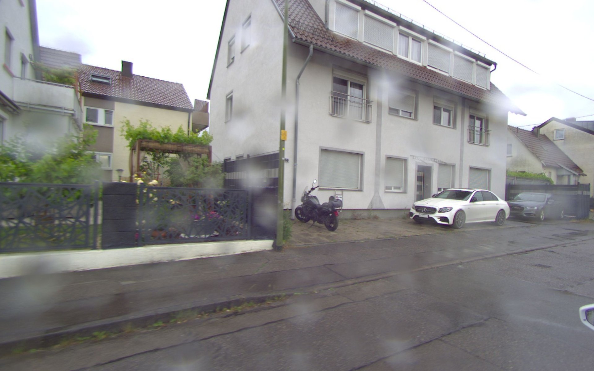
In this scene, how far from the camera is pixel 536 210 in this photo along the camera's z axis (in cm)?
1514

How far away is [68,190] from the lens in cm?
495

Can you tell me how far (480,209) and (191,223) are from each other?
11.0 metres

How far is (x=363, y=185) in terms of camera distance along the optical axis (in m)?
12.9

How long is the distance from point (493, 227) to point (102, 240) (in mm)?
12425

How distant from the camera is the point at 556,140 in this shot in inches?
1261

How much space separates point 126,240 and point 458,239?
8.39 metres

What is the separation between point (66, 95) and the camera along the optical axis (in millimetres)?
11110

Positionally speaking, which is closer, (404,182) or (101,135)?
(404,182)

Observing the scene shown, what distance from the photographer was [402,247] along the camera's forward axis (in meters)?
7.38

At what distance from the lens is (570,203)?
1777cm

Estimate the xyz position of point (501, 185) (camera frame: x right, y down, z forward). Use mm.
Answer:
(12564, -147, 18888)

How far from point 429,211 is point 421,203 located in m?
0.46

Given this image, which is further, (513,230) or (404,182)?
(404,182)

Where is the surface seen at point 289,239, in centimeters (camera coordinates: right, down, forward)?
(-24, 120, 735)

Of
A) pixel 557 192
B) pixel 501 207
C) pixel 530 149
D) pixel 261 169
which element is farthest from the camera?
pixel 530 149

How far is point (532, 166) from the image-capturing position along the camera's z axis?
27.1 meters

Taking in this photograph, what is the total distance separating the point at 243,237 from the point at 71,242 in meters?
2.97

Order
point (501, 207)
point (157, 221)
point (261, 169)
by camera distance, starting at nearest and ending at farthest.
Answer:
1. point (157, 221)
2. point (261, 169)
3. point (501, 207)

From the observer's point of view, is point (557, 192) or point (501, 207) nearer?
point (501, 207)

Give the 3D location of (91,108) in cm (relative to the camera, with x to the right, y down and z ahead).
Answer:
(-1324, -486, 1940)

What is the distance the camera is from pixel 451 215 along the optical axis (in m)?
11.1

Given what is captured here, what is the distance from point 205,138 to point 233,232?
4.66 metres
